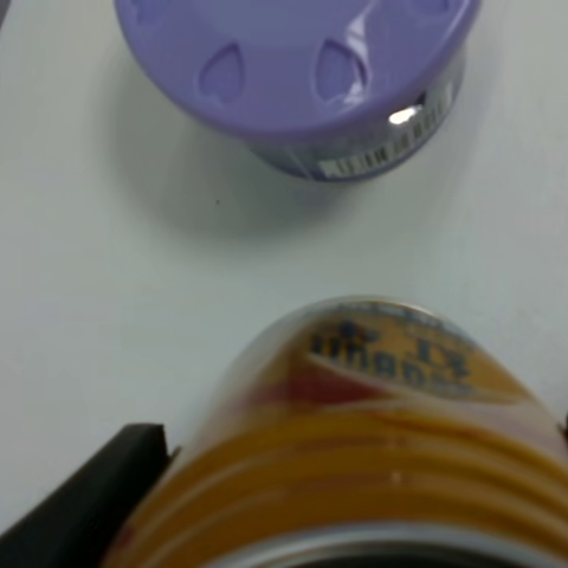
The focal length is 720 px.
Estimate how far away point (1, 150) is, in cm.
19.7
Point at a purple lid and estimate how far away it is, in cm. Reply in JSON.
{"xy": [269, 70], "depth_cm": 12.8}
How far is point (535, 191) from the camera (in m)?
0.167
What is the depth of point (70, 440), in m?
0.179
